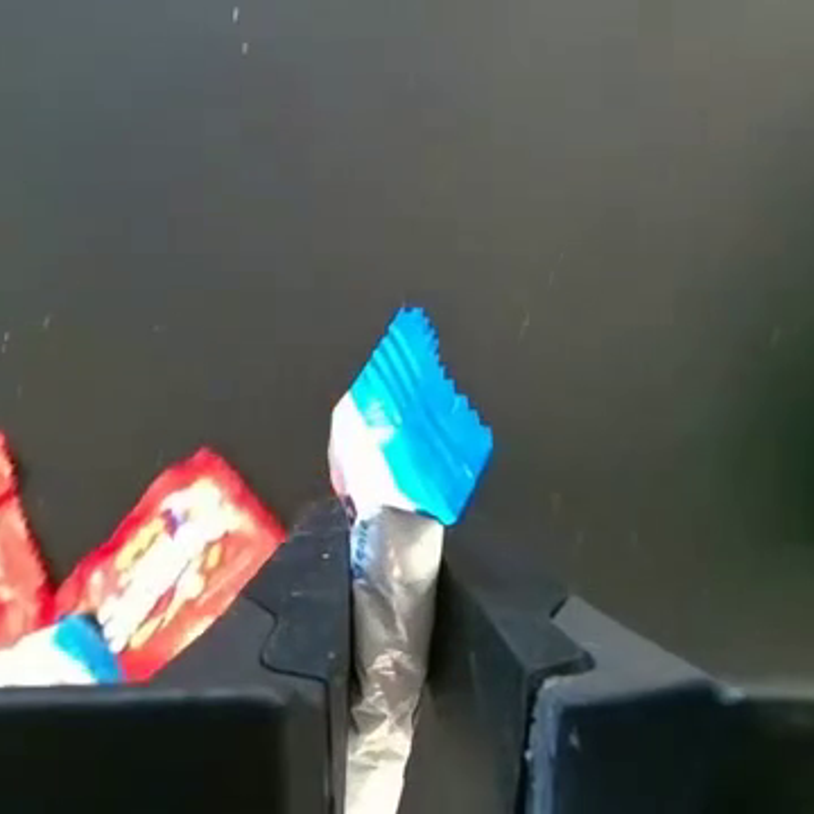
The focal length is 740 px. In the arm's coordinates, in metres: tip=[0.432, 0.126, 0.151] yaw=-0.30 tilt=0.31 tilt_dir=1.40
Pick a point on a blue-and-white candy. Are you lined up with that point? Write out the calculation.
Blue-and-white candy: at (408, 444)
Going straight down, the gripper lands at: (374, 436)
Error right in the picture ≈ -0.001 m
Error up in the picture ≈ 0.016 m
Picture right, in the arm's axes = (cos(yaw), sin(yaw)) = (cos(-0.30), sin(-0.30)) = (0.955, -0.296)
Picture up, in the arm's axes = (-sin(yaw), cos(yaw)) = (0.296, 0.955)
Move = error right × picture right + error up × picture up = -0.001 × (0.955, -0.296) + 0.016 × (0.296, 0.955) = (0.004, 0.016) m
Target = tip + move = (0.432, 0.126) + (0.004, 0.016) = (0.436, 0.142) m
Distance to move = √(0.004² + 0.016²) = 0.016 m
Lined up (within 0.02 m)? 0.016 < 0.02, so yes
